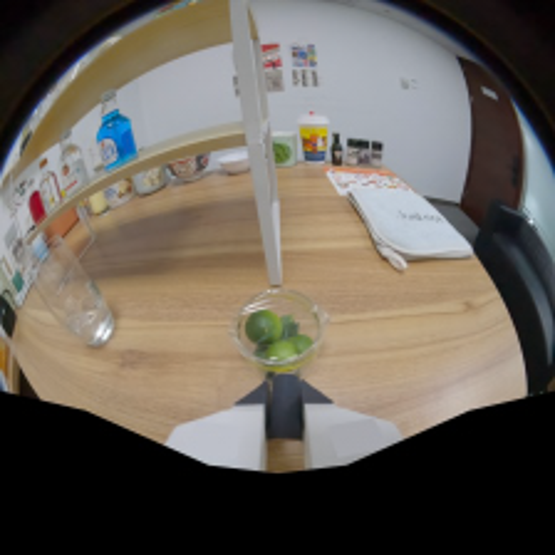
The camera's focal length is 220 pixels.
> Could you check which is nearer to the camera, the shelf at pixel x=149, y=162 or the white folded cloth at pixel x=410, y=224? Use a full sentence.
The shelf at pixel x=149, y=162 and the white folded cloth at pixel x=410, y=224 differ in depth, and the closer of them is the shelf.
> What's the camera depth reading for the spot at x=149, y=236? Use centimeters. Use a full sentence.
The depth of the spot at x=149, y=236 is 34.9cm.
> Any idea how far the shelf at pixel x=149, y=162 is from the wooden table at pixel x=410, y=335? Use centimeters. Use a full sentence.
From the shelf at pixel x=149, y=162 to the wooden table at pixel x=410, y=335 it is 27.8cm.
